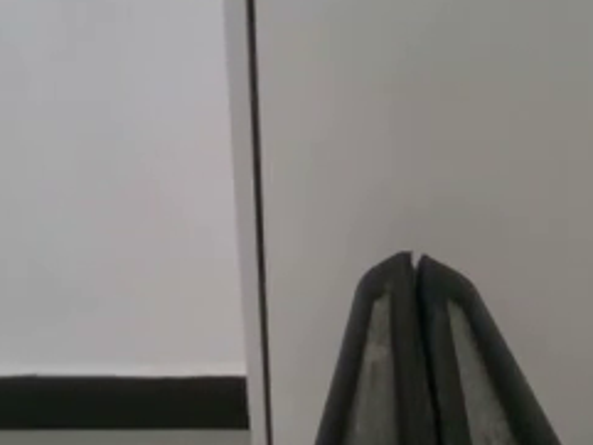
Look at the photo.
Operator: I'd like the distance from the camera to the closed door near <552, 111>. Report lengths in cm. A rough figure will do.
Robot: 33 cm
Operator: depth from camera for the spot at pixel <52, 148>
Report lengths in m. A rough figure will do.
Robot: 0.62 m
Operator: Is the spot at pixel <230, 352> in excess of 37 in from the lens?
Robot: No
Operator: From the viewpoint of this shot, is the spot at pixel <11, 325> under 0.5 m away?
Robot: No
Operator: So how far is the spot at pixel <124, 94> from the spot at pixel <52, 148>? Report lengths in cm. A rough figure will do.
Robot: 7 cm
